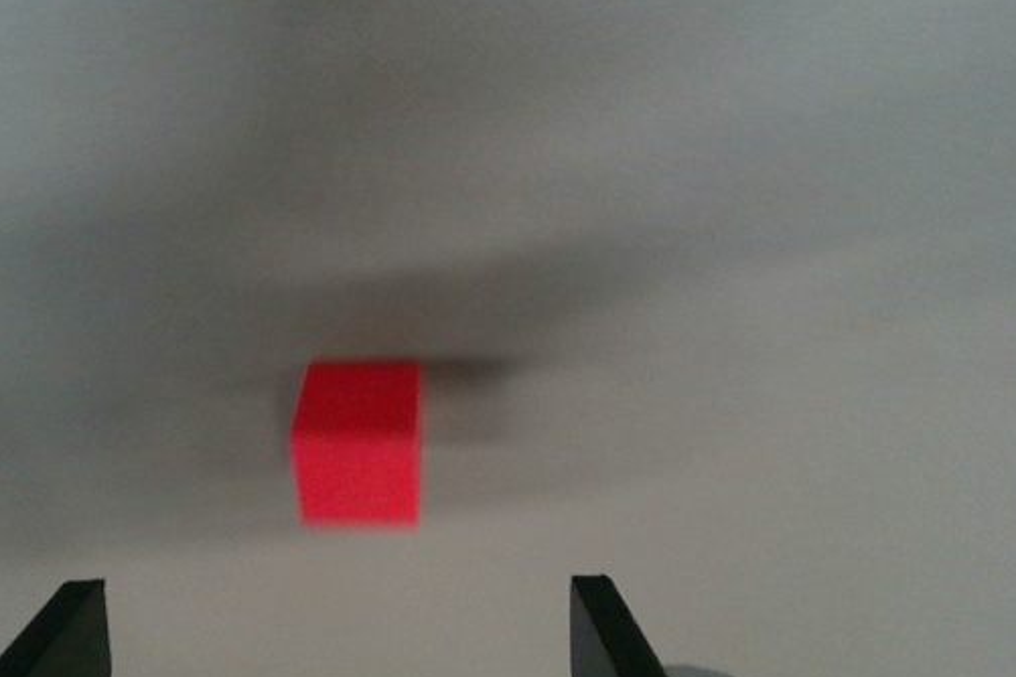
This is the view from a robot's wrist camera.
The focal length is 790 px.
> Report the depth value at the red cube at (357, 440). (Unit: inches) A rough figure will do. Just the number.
9
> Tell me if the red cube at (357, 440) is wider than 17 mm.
Yes
